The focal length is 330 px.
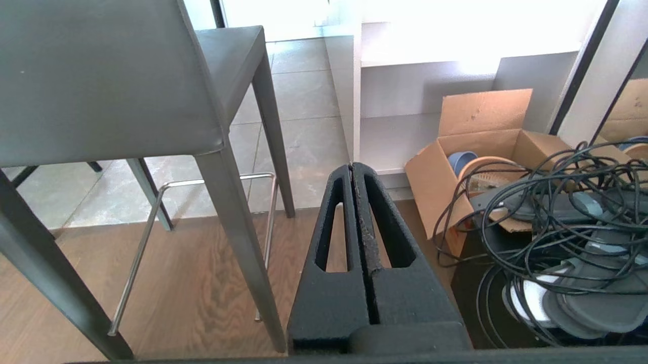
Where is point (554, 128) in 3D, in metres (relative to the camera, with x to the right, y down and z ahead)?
(0.666, -0.162, 0.943)

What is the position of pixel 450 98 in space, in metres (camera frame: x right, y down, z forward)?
(0.331, -0.227, 0.864)

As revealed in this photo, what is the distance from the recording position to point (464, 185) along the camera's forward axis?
761mm

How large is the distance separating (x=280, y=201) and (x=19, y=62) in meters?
0.811

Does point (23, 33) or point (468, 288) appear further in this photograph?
point (468, 288)

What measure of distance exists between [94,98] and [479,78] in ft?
3.928

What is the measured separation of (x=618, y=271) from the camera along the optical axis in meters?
0.469

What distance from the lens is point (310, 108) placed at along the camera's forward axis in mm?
1585

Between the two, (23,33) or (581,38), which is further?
(581,38)

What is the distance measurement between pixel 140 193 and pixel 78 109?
3.050 ft

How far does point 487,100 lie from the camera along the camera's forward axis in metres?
0.874

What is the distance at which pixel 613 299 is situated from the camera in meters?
0.444

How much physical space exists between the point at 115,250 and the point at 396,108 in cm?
106.4

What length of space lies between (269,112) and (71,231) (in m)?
0.788

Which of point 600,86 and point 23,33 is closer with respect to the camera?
point 23,33

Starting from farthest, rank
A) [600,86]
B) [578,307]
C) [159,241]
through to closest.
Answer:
[159,241]
[600,86]
[578,307]

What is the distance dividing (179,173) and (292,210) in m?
0.533

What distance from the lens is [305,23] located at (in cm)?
237.6

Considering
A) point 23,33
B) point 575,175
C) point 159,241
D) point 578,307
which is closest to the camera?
point 23,33

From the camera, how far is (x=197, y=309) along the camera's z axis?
2.677 feet

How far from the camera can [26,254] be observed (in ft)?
1.603

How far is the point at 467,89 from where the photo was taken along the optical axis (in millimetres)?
1203

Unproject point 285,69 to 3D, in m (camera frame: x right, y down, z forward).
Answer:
(-0.251, -0.715, 2.019)
